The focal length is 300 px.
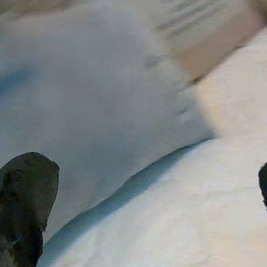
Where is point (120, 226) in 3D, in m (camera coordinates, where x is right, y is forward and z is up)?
(-0.014, 0.324, -0.101)

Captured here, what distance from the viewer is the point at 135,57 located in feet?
1.118

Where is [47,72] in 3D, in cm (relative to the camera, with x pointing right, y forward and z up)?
(-8.1, 28.5, 5.7)

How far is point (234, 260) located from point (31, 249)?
0.237 metres

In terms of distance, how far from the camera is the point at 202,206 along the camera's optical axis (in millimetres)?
327

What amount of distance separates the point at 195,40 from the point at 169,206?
0.405 meters

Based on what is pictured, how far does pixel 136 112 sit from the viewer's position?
32.7 centimetres

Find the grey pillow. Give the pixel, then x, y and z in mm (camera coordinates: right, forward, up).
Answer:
(45, 127), at (-78, 270, 5)

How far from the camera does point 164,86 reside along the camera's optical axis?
0.359 metres

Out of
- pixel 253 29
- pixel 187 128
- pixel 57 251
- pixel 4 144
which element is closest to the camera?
pixel 4 144

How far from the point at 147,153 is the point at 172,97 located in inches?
3.00

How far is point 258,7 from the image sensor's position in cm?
89.7

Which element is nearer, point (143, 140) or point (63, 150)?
point (63, 150)

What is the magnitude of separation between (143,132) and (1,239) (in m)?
0.274

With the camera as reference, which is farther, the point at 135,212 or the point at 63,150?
the point at 135,212

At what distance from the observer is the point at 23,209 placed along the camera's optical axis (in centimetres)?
7.5

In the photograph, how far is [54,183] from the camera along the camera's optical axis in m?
0.099

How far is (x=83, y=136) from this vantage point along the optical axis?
28.8 cm
